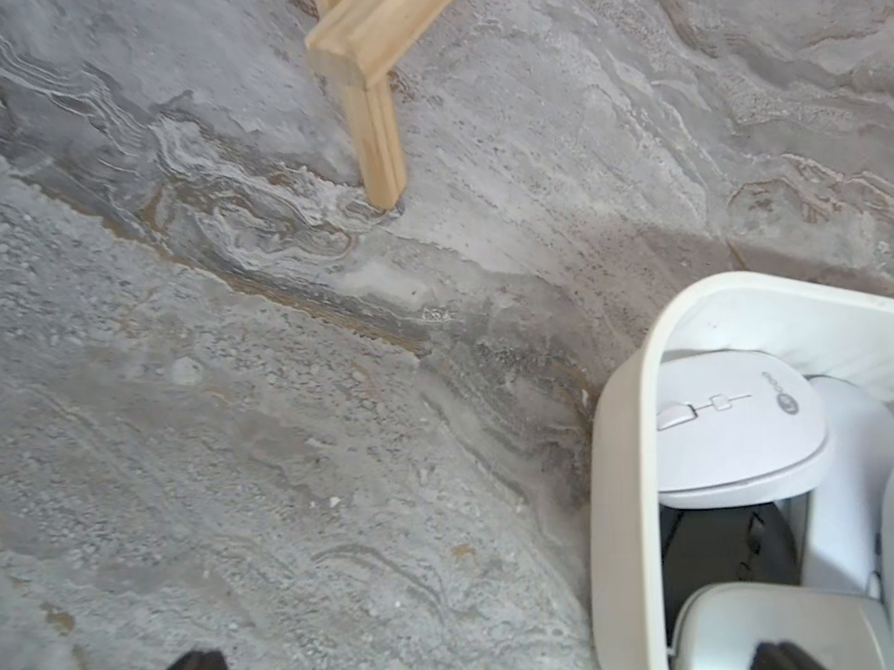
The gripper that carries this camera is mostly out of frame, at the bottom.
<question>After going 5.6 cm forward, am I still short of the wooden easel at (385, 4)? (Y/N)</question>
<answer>Y</answer>
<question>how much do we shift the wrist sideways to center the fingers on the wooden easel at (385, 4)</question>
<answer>left by 3.0 cm</answer>
